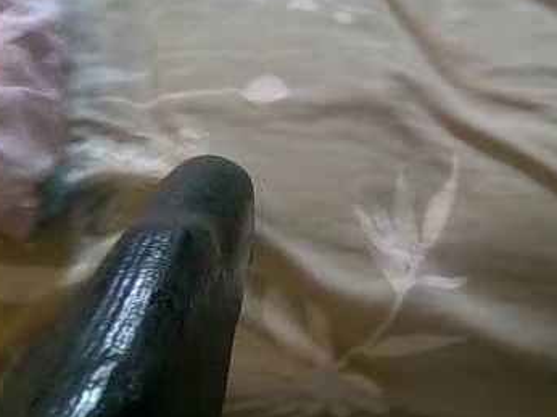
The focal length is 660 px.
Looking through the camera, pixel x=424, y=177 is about 11.3 in away.
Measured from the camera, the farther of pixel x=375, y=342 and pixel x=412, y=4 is pixel x=412, y=4.
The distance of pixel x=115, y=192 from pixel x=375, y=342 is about 5.1 in.
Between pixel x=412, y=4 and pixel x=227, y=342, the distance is 11.4 in.
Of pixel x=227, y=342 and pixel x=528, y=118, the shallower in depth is pixel x=227, y=342.
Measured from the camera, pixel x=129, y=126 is 12.3 in away.
